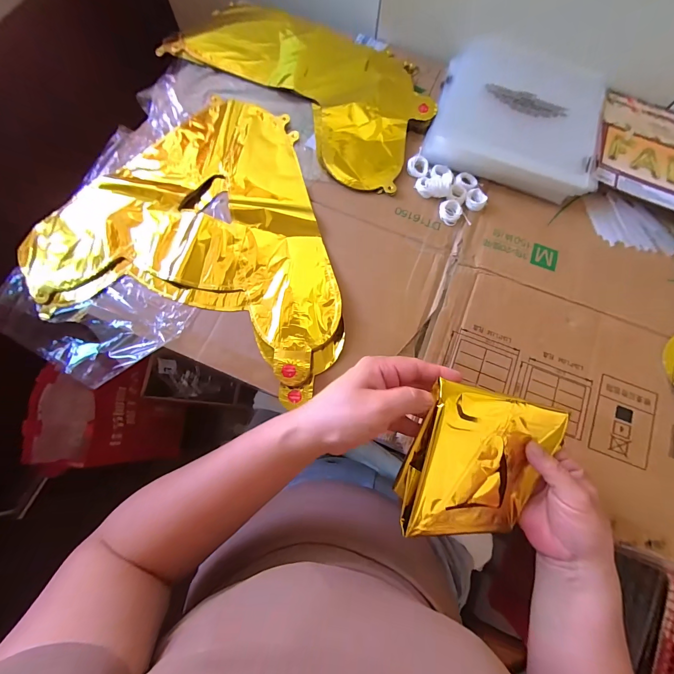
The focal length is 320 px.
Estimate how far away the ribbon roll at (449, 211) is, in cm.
41.9
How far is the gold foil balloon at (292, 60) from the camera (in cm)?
46.6
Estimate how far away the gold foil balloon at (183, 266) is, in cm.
40.3
